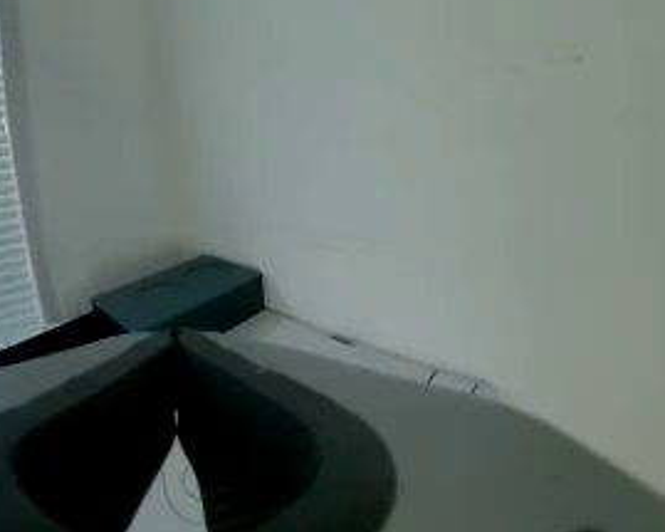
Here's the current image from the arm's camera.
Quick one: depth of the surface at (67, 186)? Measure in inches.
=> 20.2 inches
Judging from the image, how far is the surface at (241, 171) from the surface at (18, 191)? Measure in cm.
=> 37.4 centimetres
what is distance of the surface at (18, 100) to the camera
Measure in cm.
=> 40.4 centimetres
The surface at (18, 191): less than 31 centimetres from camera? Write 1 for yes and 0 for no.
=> 0
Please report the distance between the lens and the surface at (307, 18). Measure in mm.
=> 402 millimetres
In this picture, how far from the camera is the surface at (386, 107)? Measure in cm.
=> 40.3 centimetres
